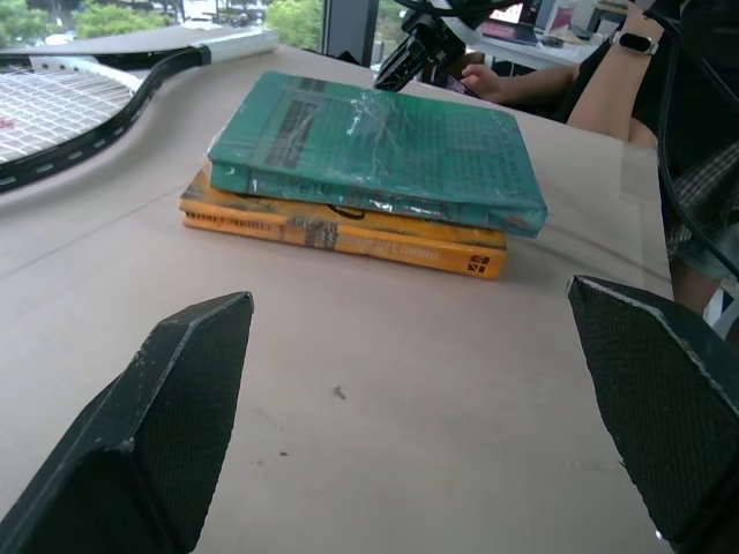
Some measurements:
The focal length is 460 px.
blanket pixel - can't see any blanket
